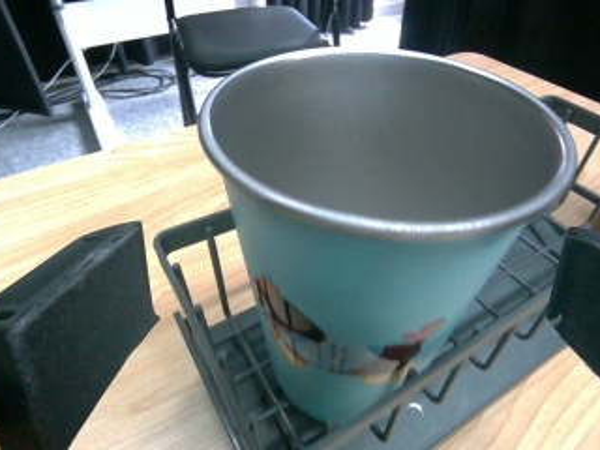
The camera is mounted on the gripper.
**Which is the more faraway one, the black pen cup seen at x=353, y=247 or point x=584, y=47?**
Not in view

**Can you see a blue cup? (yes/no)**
Yes

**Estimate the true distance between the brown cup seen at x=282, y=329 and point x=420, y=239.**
No brown cup visible

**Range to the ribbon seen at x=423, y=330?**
Not in this picture

